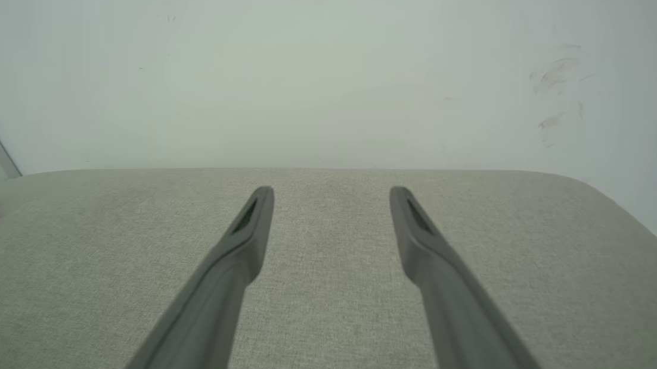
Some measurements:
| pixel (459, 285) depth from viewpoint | 68 millimetres |
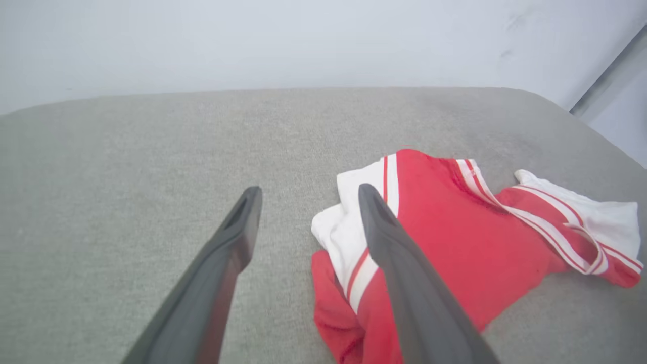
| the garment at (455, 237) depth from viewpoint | 197 millimetres |
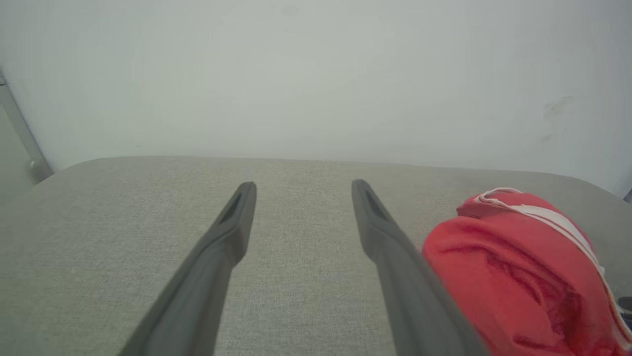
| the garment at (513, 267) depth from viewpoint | 170 millimetres |
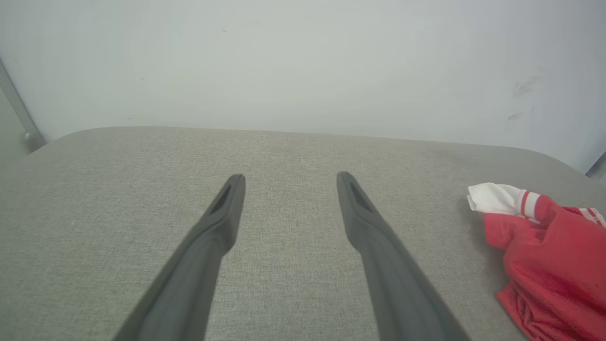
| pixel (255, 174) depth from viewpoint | 330 millimetres |
